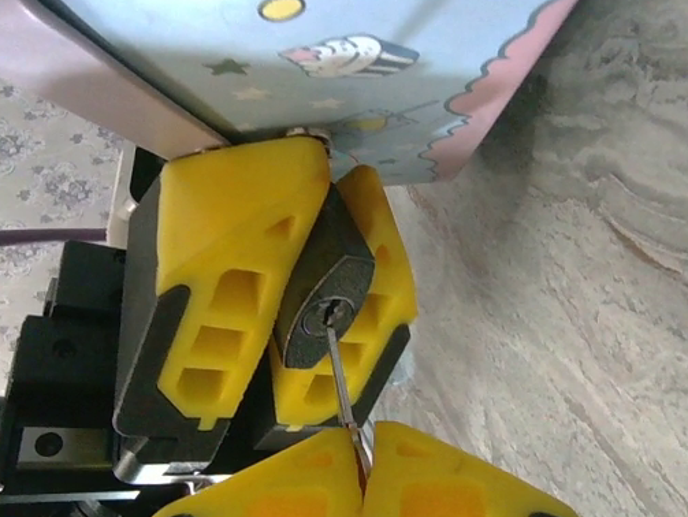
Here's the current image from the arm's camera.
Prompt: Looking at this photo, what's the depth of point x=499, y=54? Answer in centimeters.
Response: ~8.6 centimeters

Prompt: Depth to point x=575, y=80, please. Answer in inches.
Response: ~5.2 inches

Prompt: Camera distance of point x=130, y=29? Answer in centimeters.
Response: ~7.1 centimeters

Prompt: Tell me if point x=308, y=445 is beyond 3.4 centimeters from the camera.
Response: yes

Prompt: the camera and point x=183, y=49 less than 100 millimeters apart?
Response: yes

